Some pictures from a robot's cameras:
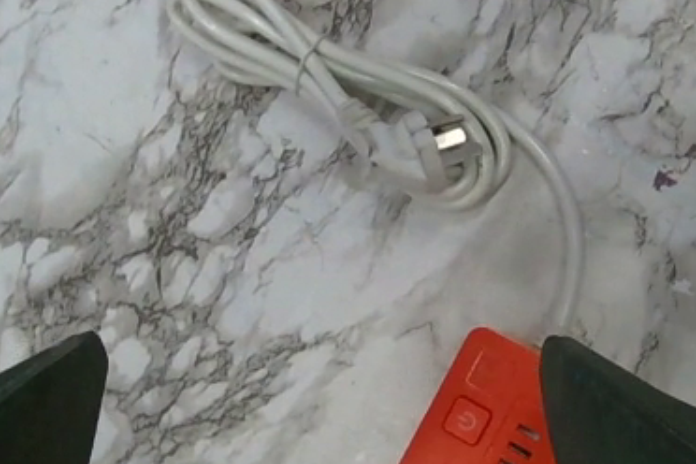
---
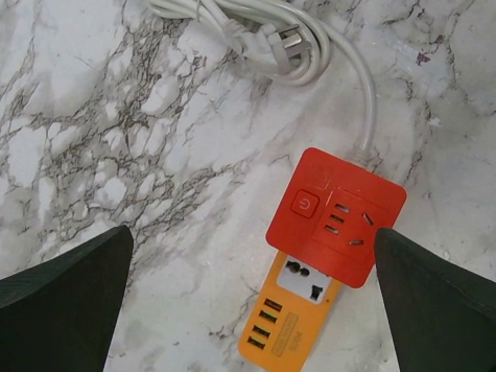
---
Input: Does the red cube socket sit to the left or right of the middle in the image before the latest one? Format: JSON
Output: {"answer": "right"}
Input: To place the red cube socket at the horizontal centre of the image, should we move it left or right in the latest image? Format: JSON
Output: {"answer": "left"}
